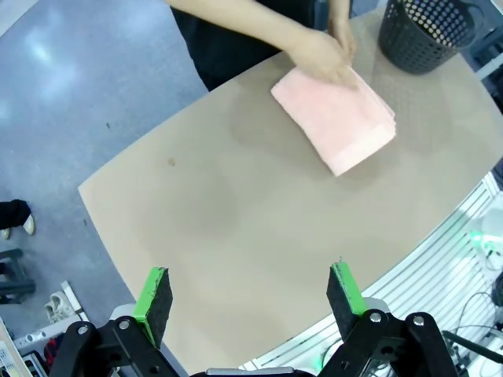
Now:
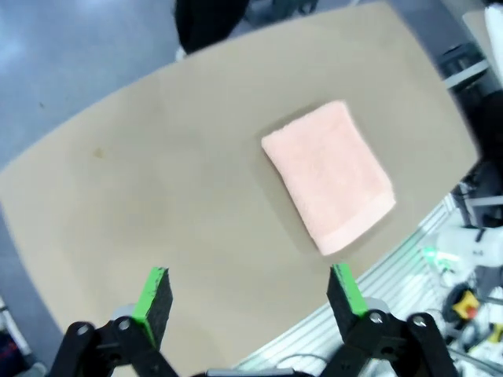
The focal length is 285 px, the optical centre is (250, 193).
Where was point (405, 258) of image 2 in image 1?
[451, 241]
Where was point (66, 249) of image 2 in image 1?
[147, 241]
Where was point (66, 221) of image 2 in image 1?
[147, 218]
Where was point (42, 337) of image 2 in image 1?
hidden
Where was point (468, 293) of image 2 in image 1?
out of view
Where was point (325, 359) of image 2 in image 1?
hidden
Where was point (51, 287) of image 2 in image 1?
[133, 273]
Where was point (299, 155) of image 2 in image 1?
[338, 150]
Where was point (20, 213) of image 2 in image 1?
[105, 214]
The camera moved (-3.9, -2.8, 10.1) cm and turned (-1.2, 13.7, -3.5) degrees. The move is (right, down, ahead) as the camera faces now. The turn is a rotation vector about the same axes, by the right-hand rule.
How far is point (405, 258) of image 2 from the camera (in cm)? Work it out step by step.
Same point in image 1: (451, 241)
Lens distortion: too large to triangulate
Depth by eye ≈ 77.6 cm
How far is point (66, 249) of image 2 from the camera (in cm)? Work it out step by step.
Same point in image 1: (147, 241)
Lens distortion: too large to triangulate
Depth by eye ≈ 46.3 cm
